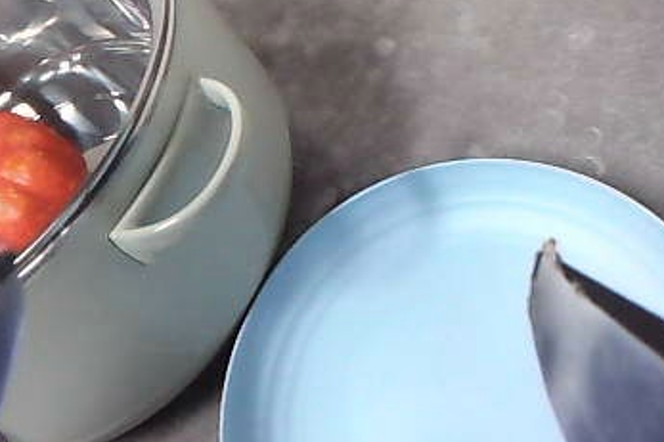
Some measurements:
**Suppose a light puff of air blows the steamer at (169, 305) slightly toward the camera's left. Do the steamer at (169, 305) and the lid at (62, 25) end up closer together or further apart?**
closer together

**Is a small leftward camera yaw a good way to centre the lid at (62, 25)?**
yes

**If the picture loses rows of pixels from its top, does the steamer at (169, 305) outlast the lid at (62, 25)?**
yes

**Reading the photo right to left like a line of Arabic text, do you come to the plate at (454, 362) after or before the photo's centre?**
before

